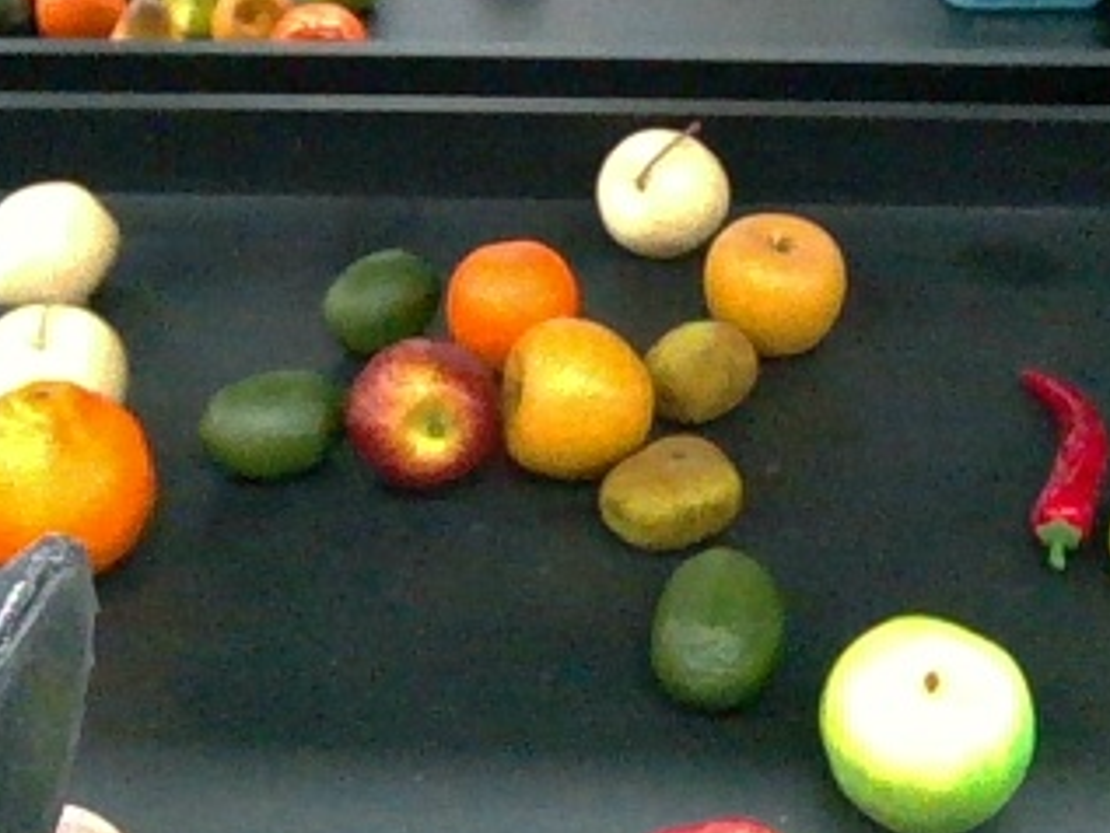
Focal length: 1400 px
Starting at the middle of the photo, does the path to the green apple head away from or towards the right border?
towards
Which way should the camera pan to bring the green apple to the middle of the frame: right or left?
right
